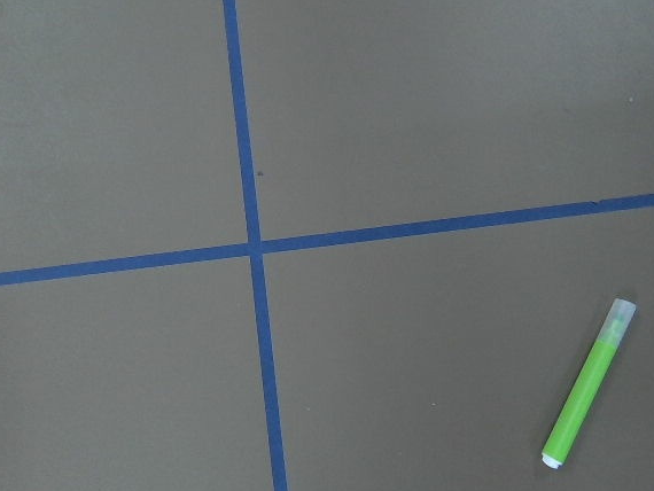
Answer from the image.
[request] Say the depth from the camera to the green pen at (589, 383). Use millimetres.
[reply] About 392 mm from the camera.
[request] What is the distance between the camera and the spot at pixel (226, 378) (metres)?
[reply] The spot at pixel (226, 378) sits about 0.411 m away.
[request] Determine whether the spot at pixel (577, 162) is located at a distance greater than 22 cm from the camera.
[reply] yes
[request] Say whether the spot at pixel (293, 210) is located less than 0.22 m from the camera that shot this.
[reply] no
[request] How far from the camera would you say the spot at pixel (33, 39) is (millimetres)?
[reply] Approximately 445 mm.
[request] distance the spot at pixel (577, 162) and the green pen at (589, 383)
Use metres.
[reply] I get 0.171 m.
